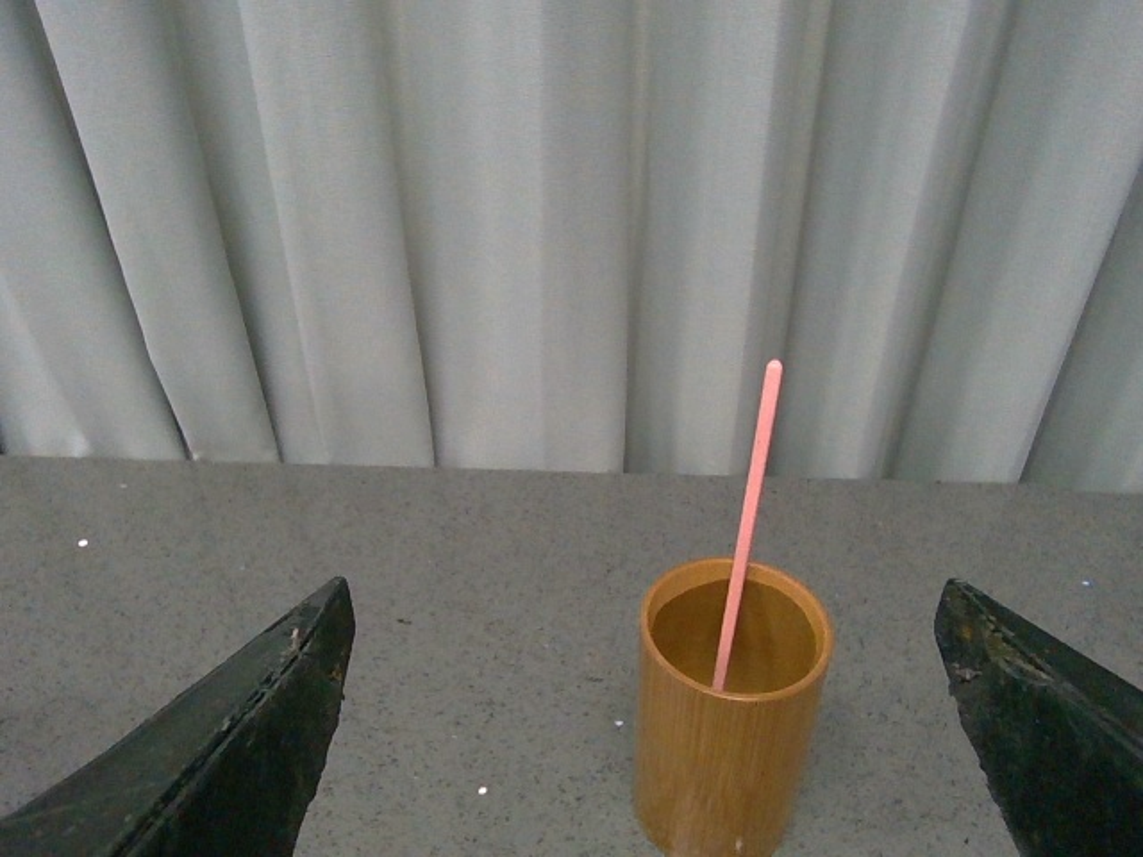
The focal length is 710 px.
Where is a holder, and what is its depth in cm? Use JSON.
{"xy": [733, 750], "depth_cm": 28.4}
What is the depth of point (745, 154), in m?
0.497
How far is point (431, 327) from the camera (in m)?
0.595
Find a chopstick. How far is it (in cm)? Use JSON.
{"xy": [747, 529], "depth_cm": 31.1}
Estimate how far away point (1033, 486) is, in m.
0.610
